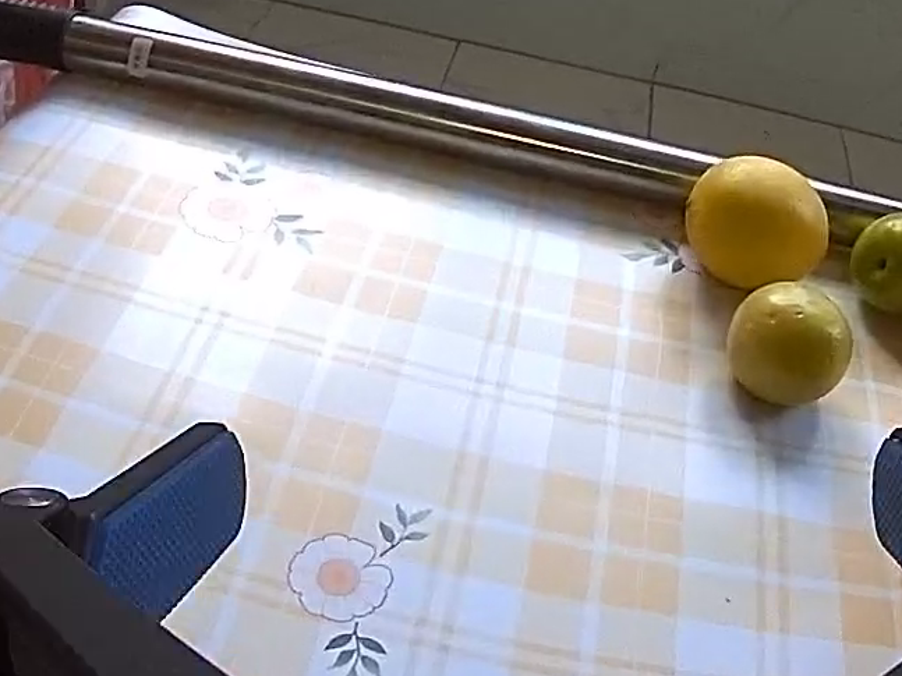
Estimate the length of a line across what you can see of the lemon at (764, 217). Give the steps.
Actual size: about 6.0 cm
Opposite edges: (687, 234), (823, 206)
Apparent size = sqrt((823 - 687)^2 + (234 - 206)^2) = 139 px
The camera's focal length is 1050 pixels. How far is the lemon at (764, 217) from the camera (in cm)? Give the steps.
Distance = focal length * actual size / apparent size = 1050 * 6.0 / 139 = 45.3 cm
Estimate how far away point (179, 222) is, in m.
0.410
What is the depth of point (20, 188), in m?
0.404
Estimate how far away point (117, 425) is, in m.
0.322
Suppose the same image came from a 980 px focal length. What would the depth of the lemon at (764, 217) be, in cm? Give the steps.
Distance = focal length * actual size / apparent size = 980 * 6.0 / 139 = 42.3 cm
